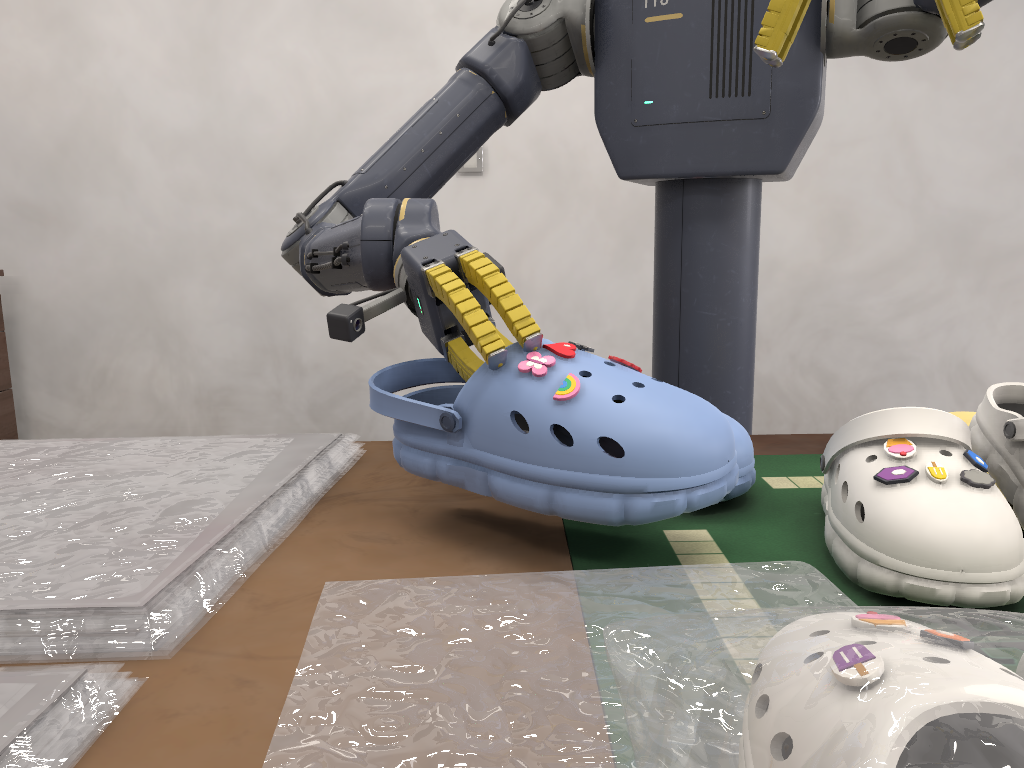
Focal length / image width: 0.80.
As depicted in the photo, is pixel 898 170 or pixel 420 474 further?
pixel 898 170

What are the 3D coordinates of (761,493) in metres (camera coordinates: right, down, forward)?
(0.232, 0.102, 0.761)

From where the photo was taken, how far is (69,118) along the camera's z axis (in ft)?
8.95

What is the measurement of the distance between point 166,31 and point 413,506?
254.4 centimetres

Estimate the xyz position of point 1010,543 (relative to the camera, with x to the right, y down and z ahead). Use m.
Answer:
(0.304, 0.097, 0.501)

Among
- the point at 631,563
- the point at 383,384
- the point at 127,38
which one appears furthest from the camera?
the point at 127,38

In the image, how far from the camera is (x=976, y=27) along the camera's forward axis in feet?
1.92

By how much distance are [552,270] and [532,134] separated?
0.46 metres

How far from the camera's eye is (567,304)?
2.86 metres

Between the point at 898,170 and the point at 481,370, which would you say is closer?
the point at 481,370

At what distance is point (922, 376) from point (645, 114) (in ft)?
7.40

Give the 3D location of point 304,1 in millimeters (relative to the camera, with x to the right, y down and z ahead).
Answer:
(-676, -1246, 2673)

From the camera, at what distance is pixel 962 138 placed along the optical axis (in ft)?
9.11

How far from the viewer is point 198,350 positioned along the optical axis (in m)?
2.87

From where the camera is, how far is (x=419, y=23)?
268.9cm

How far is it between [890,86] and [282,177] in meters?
2.06

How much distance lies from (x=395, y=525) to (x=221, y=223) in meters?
2.38

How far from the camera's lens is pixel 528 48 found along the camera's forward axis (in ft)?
3.76

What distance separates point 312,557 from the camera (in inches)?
24.51

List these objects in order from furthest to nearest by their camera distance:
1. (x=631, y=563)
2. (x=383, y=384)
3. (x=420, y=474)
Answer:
(x=383, y=384) > (x=420, y=474) > (x=631, y=563)

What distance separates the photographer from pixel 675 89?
1.07 meters

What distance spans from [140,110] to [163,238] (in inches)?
16.59

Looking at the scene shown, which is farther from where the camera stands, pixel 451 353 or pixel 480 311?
pixel 451 353
